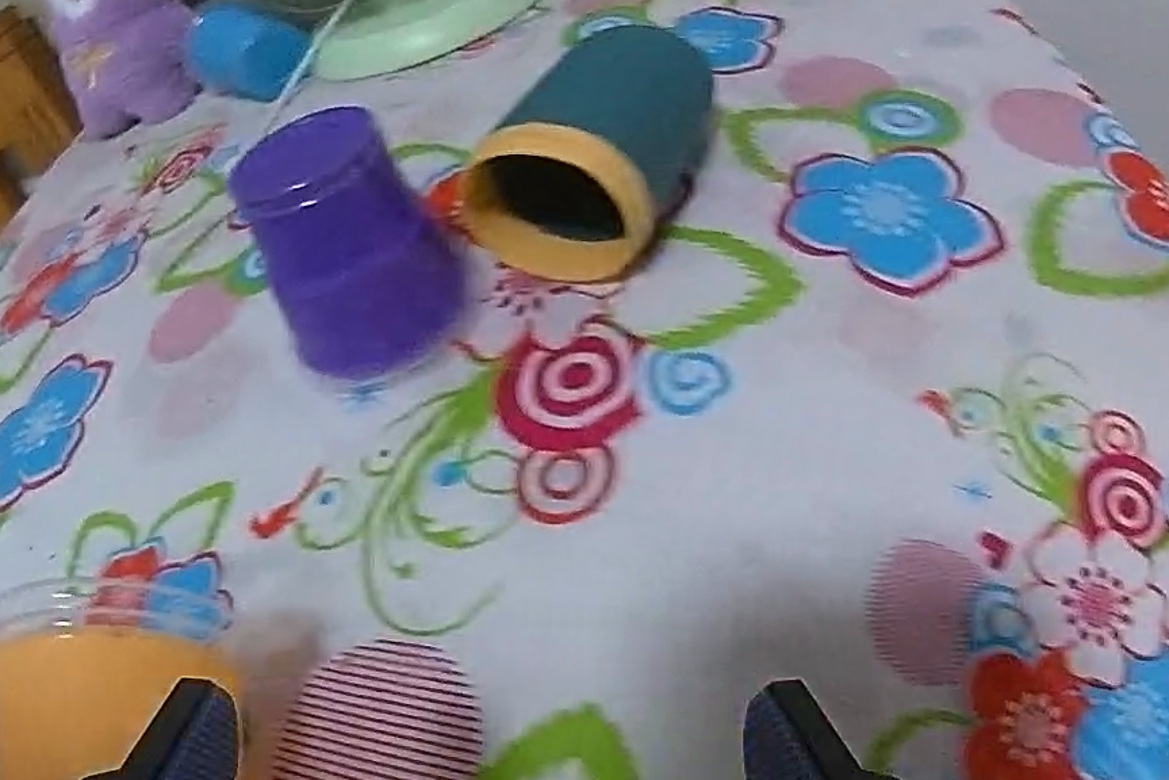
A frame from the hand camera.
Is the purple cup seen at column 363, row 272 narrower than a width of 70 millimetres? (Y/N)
Y.
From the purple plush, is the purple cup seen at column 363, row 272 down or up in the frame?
Down.
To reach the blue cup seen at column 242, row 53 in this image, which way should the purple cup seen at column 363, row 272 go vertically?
Up.
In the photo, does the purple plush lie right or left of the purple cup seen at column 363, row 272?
Left.
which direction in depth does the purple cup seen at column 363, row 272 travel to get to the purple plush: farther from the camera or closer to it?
Farther.
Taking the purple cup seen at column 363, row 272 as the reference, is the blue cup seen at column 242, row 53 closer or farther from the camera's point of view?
Farther.
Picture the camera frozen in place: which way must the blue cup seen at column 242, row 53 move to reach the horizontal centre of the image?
Right.
